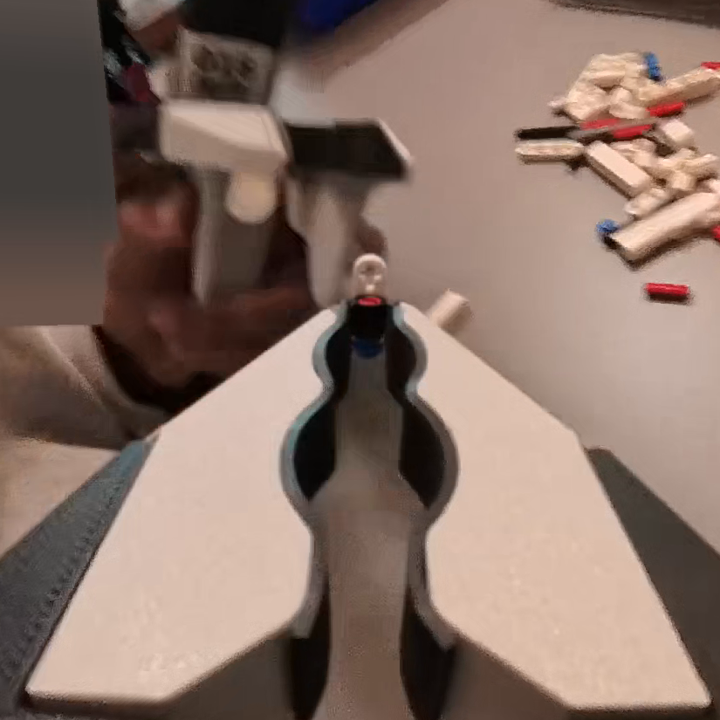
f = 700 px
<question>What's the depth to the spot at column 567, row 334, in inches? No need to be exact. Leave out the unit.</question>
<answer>10</answer>
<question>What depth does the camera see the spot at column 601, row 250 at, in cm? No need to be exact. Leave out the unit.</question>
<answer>28</answer>
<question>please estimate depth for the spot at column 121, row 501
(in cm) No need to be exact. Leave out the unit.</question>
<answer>9</answer>
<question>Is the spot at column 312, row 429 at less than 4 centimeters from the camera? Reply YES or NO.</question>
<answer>NO</answer>
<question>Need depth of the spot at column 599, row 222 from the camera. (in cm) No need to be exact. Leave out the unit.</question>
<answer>29</answer>
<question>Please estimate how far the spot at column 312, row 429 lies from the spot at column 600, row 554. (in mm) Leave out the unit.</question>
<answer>42</answer>
